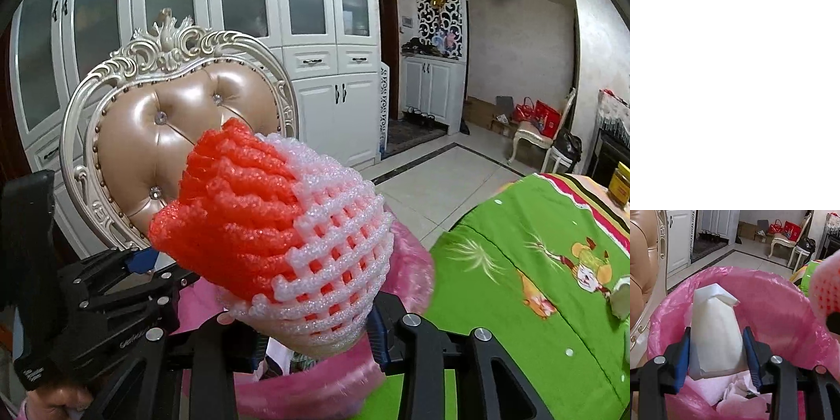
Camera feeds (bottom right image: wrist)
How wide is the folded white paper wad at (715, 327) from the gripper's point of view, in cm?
Approximately 3 centimeters.
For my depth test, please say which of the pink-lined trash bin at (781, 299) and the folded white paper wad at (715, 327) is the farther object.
Probably the pink-lined trash bin.
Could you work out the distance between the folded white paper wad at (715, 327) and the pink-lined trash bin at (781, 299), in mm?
179 millimeters
